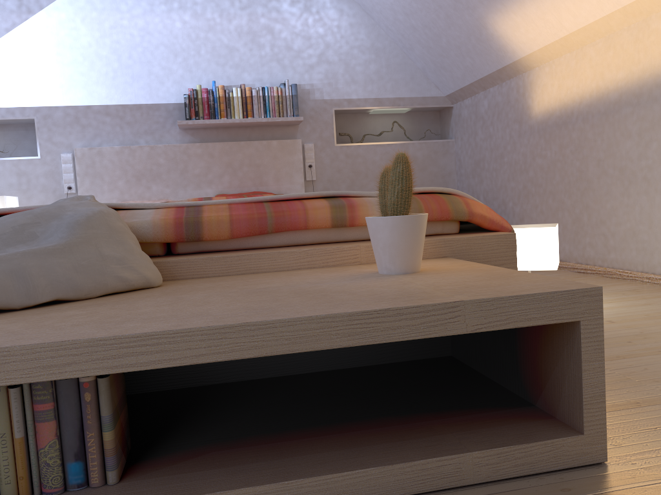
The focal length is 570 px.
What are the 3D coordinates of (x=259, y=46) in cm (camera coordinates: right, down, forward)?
(-55, -155, 441)

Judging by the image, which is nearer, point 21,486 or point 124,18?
point 21,486

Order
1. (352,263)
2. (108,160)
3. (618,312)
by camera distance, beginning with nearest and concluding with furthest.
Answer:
(352,263)
(618,312)
(108,160)

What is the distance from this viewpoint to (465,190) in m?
4.66

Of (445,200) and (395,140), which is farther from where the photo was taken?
(395,140)

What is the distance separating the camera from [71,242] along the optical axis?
47.7 inches

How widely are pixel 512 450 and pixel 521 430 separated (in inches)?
2.9

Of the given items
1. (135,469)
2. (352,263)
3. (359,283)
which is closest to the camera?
(135,469)

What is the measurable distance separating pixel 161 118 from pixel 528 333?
376 centimetres

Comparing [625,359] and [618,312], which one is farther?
[618,312]

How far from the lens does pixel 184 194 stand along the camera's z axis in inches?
168

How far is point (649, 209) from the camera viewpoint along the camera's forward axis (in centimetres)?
271

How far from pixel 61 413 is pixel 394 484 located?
53 cm

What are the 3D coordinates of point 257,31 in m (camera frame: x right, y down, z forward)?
(-0.56, -1.66, 4.40)

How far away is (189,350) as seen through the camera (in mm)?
824

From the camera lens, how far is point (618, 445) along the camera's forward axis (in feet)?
3.42

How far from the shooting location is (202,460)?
958 mm

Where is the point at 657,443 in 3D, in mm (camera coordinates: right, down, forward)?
(594, 357, 1039)

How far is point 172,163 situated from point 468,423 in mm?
3617

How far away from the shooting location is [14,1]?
13.3 feet

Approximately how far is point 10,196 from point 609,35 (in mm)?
3663

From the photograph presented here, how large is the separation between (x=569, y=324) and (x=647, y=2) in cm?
225

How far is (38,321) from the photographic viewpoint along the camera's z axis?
96cm
